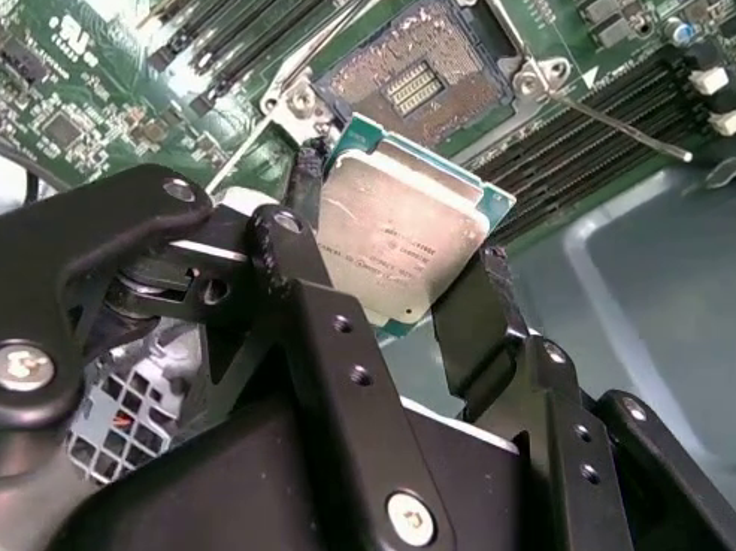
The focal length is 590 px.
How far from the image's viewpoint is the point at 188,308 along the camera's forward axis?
0.11 meters

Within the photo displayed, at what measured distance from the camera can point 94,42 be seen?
21.3cm

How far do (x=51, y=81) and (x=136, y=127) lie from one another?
0.115 ft

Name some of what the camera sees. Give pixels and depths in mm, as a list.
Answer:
- cpu (400, 227): 146 mm

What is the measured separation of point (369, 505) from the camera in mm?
62

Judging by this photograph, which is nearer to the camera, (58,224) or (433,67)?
(58,224)

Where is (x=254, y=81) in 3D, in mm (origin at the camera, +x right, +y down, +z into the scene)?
(-43, -74, 222)

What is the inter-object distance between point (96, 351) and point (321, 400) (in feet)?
0.15

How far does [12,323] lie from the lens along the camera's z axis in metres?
0.06

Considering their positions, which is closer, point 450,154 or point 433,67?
point 433,67

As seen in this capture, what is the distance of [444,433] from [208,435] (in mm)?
37

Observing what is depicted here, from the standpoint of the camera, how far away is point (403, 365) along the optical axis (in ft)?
0.89

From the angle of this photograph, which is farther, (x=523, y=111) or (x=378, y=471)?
(x=523, y=111)

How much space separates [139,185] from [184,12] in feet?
0.43

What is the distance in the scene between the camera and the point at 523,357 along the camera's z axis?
12.0cm

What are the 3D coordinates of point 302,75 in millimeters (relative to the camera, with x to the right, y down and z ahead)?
(-25, -75, 219)

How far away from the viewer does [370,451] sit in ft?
0.23

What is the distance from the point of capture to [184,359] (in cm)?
32.9
